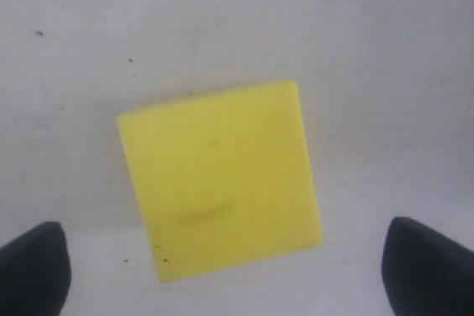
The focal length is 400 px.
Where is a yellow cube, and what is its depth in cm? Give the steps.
Location: (220, 166)
Edges: (138, 198), (308, 161)
Size in pixels = sqrt((308 - 138)^2 + (198 - 161)^2) = 174 px
Physical size: about 5.8 cm
Depth = focal length * physical size / size in pixels = 400 * 5.8 / 174 = 13.3 cm
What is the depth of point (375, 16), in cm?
19.3
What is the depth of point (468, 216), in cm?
21.3
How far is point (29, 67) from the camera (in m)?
0.179
